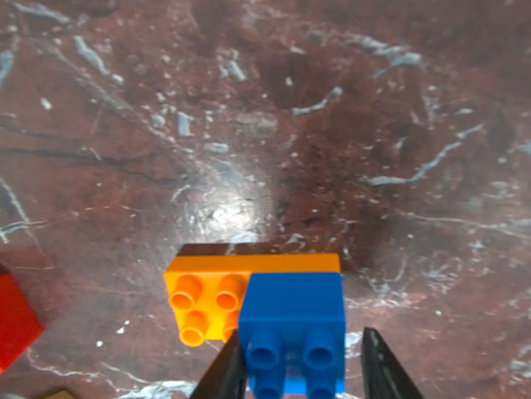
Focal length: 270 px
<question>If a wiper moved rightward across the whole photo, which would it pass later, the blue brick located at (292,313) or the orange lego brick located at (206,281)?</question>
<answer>The blue brick.</answer>
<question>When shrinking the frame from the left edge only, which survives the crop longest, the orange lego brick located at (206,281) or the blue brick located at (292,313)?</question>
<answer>The blue brick.</answer>
